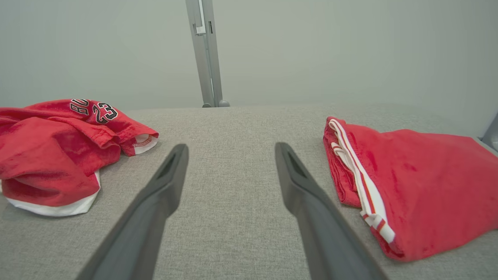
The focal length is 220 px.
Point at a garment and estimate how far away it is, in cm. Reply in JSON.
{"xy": [43, 145], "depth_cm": 23.1}
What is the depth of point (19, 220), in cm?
24.3
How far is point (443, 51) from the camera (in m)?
0.587
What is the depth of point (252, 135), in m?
0.336
